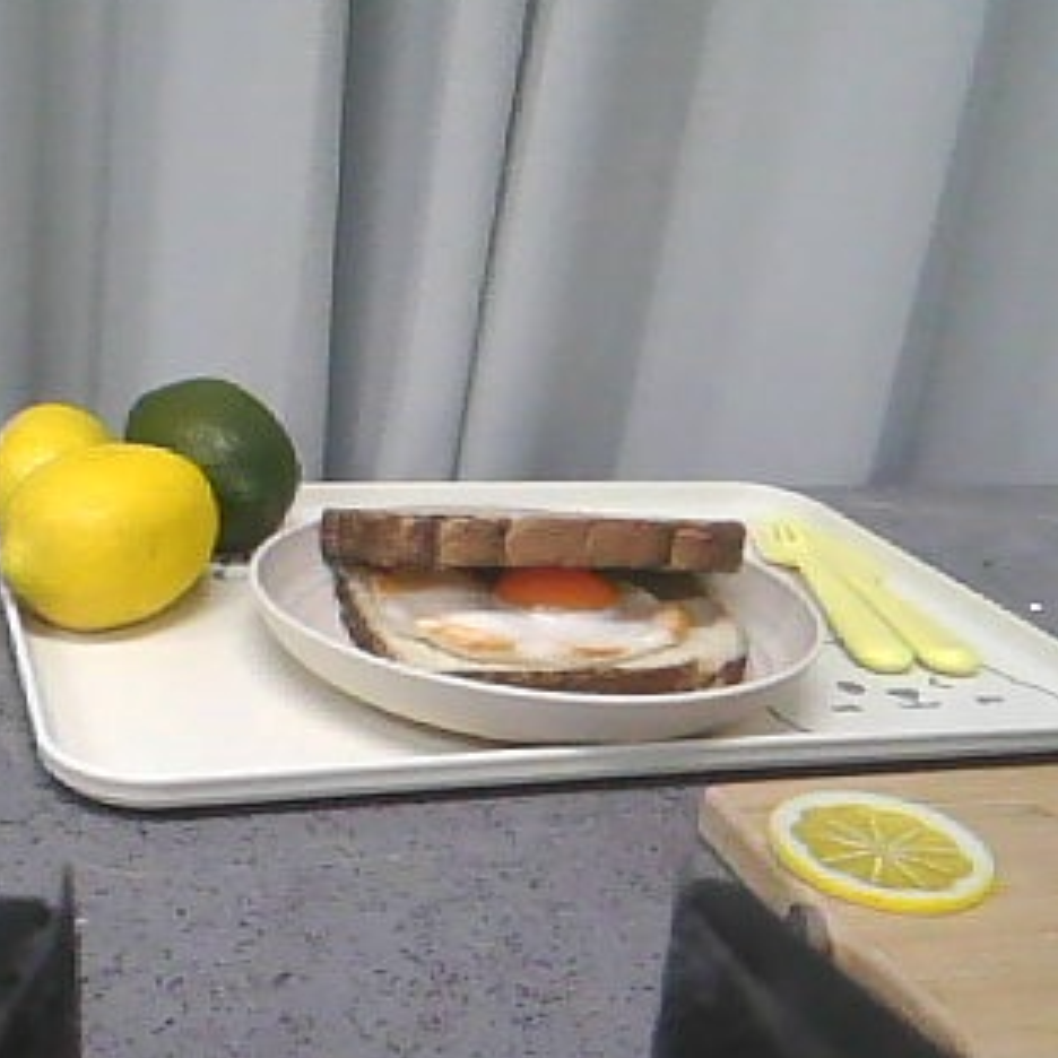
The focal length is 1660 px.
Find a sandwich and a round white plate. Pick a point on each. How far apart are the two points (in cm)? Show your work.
Sandwich: pixel (520, 598), depth ~ 55.6 cm
Round white plate: pixel (513, 717), depth ~ 49.7 cm
Offset across the image ~ 3.7 cm
Depth offset = 55.6 - 49.7 = 5.9 cm
Distance = sqrt(offset across the image**2 + depth offset**2) = sqrt(3.7**2 + 5.9**2) = 7.0 cm
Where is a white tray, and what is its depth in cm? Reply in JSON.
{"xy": [181, 707], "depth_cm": 53.2}
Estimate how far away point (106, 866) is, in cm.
44.2
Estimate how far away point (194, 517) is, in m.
0.58
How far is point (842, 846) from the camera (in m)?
0.45
